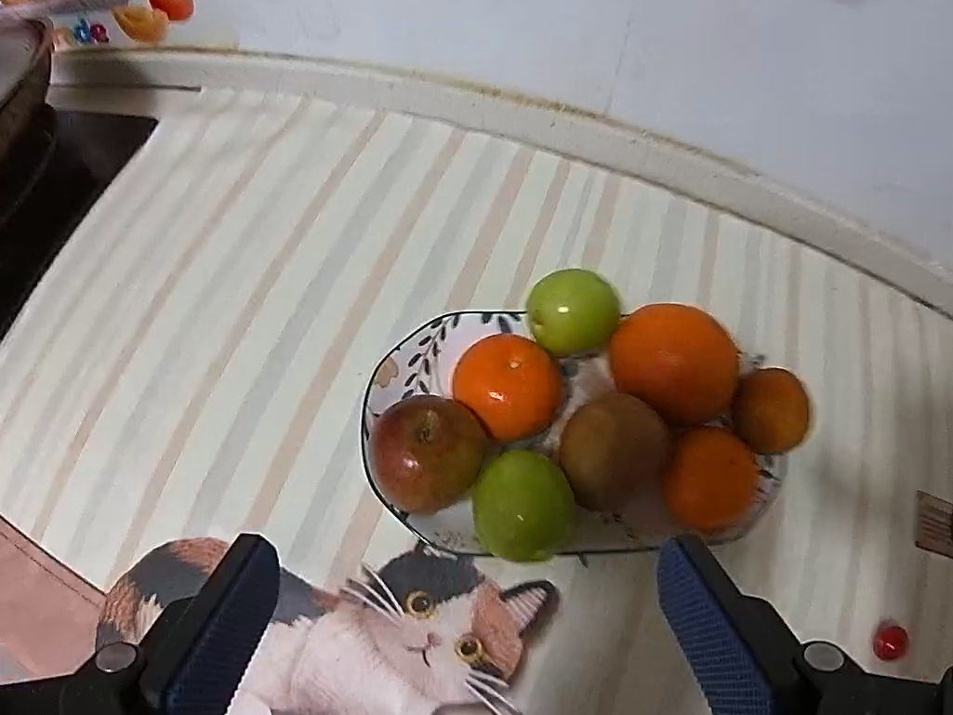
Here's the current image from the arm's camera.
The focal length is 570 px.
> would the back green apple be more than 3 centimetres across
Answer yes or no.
Yes.
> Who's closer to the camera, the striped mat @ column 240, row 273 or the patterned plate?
The patterned plate.
